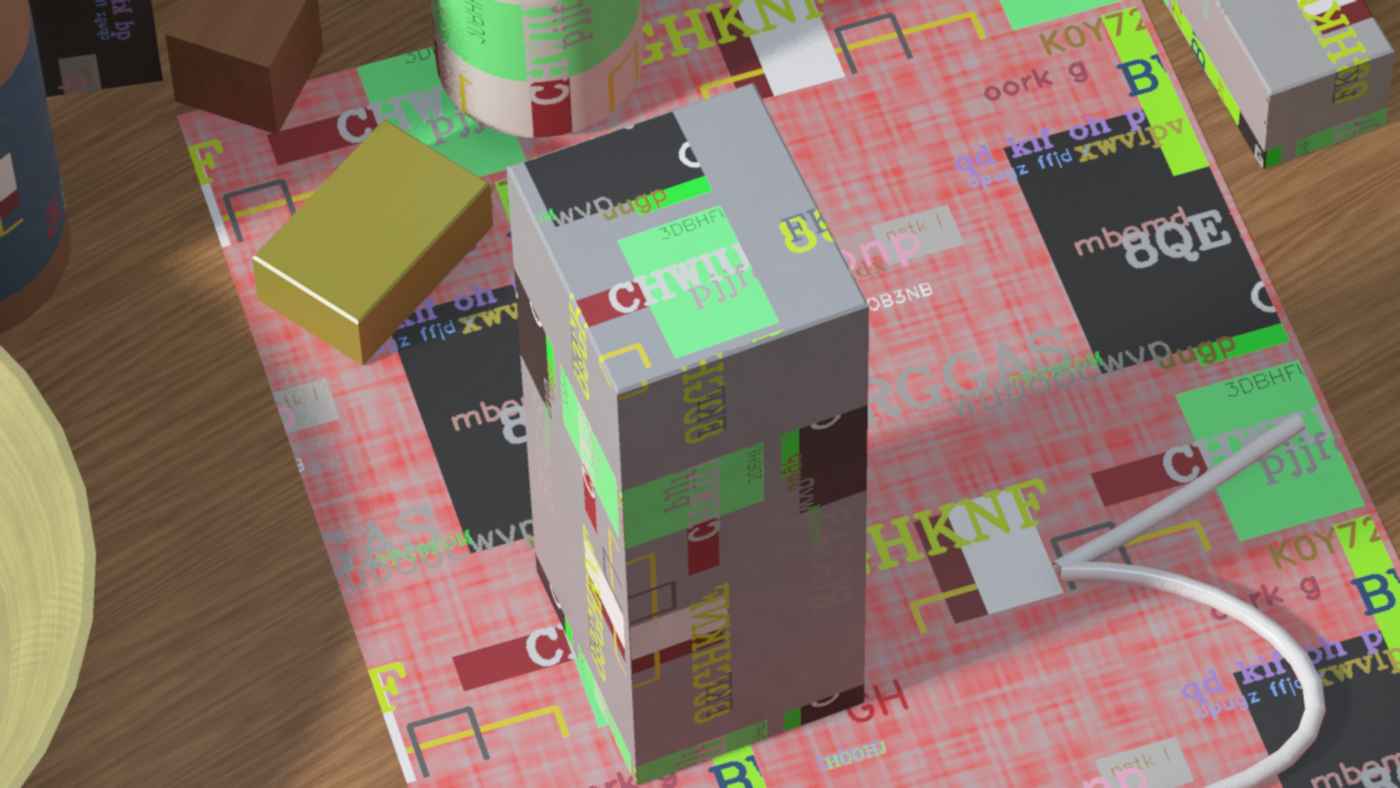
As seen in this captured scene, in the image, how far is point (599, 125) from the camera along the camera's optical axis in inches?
68.67

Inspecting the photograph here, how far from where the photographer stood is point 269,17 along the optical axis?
5.665 ft

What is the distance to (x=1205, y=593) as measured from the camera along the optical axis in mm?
1648

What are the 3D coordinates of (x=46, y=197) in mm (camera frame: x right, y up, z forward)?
(-182, 55, 1684)

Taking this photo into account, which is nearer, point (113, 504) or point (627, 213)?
point (627, 213)

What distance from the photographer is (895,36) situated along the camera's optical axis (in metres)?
1.760

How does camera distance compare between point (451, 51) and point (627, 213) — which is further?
point (451, 51)

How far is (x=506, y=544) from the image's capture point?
1666 millimetres

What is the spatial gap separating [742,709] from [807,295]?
17.4 centimetres

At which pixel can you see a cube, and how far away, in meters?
[244, 57], 1.719 meters

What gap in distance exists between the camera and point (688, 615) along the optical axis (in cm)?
156.1

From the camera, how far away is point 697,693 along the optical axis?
1.595 metres

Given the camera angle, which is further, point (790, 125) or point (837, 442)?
point (790, 125)

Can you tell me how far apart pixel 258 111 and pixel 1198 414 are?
0.285 metres

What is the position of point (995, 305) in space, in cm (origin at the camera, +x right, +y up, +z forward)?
(8.4, 2.5, 170.7)

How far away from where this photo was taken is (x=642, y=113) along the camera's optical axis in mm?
1746

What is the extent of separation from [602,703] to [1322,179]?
270 millimetres

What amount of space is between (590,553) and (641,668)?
0.033 m
